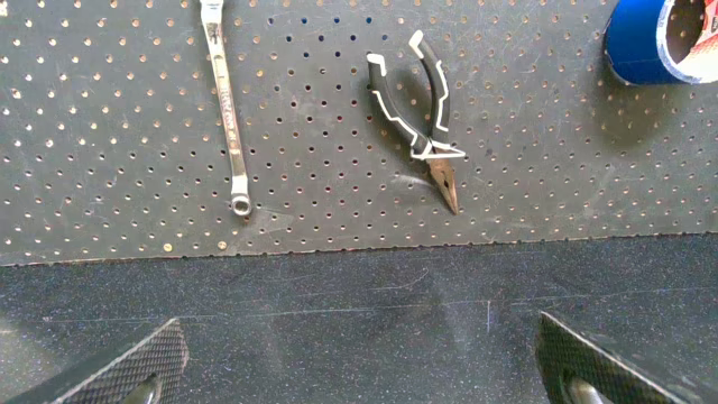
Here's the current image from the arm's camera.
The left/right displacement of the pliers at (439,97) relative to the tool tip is 0.056 m right.
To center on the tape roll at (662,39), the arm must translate right.
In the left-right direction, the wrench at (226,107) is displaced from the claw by 0.118 m left.
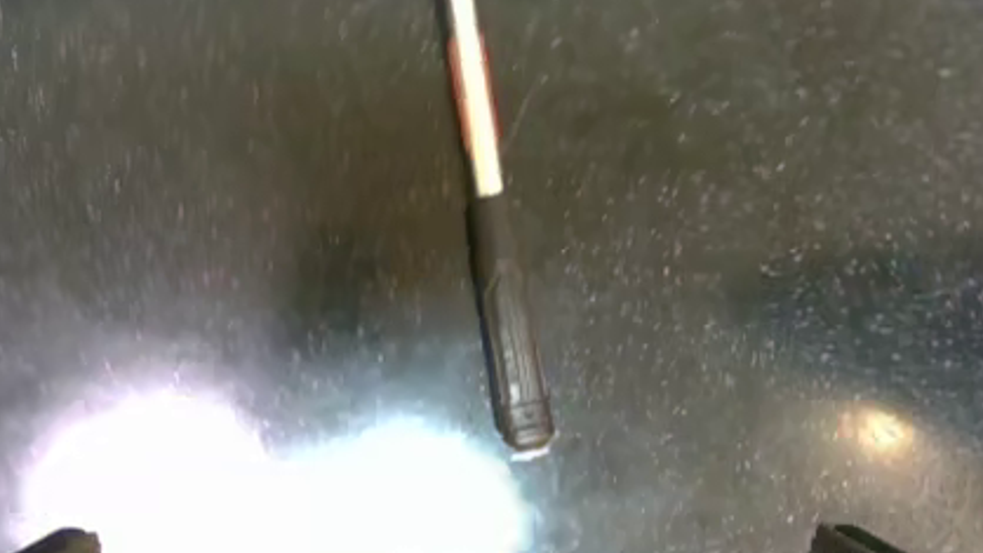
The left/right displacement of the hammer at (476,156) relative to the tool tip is 0.003 m right.
